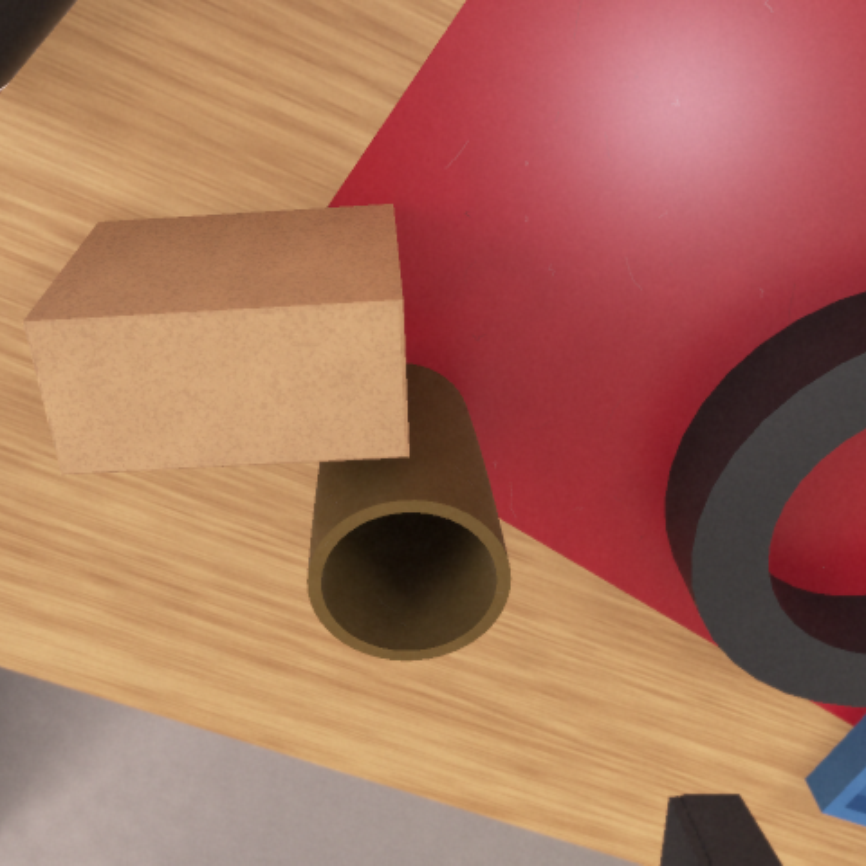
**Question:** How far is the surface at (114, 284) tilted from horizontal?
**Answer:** 90 degrees.

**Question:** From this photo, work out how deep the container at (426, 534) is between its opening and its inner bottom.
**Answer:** 0.059 m.

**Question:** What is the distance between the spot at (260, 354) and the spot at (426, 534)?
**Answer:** 0.079 m.

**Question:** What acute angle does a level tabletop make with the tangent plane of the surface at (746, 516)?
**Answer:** 0 degrees.

